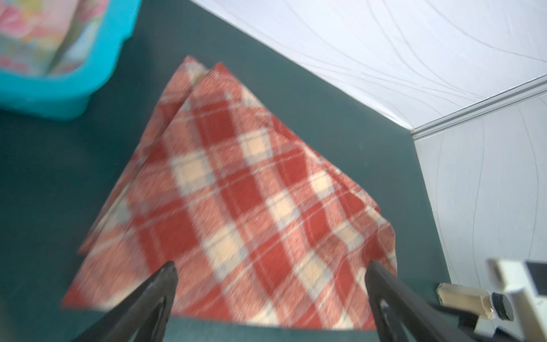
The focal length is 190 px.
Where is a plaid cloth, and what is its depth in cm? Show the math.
Location: (234, 203)
Edges: (134, 179), (354, 328)
Size in pixels = √((354 - 134)² + (328 - 179)²) = 266 px
Real size ≈ 33.6 cm
Depth = focal length × real size / size in pixels = 190 × 33.6 / 266 = 24.0 cm
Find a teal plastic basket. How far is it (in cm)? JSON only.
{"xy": [54, 97], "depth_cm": 10.6}
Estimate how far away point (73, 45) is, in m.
0.187
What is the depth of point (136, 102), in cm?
22.6
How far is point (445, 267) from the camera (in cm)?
50.1
